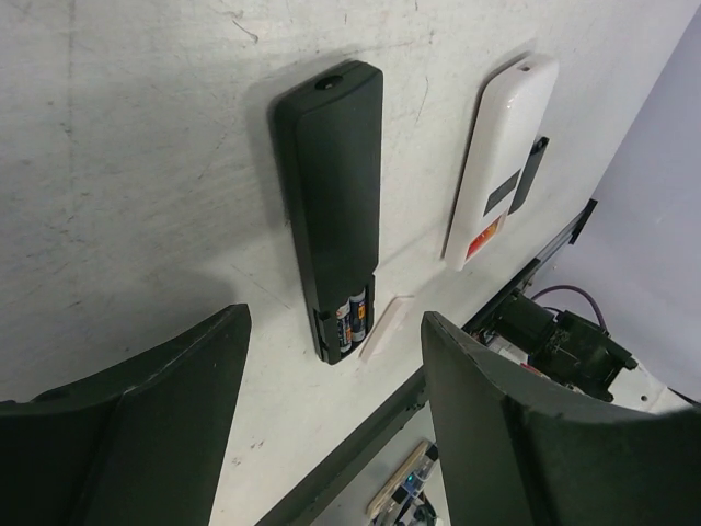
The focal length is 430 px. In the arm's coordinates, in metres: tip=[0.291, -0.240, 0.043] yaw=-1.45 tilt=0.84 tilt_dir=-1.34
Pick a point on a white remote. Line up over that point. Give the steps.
White remote: at (503, 153)
Spot straight below the gripper: (275, 273)
Offset right in the image: about 0.139 m
Offset up in the image: about -0.003 m
Image right, in the arm's axes = (cos(yaw), sin(yaw)) = (cos(-1.45), sin(-1.45)) = (0.121, -0.993)
Image up, in the arm's axes = (-sin(yaw), cos(yaw)) = (0.993, 0.121)
Move = offset right * image right + offset up * image up = 0.139 * (0.121, -0.993) + (-0.003) * (0.993, 0.121) = (0.014, -0.138) m
Goal = tip + move = (0.291, -0.240) + (0.014, -0.138) = (0.305, -0.378) m
Distance to move = sqrt(0.014^2 + (-0.138)^2) = 0.139 m
Lined up before the move (within 0.02 m)? 0.139 >= 0.02, so no
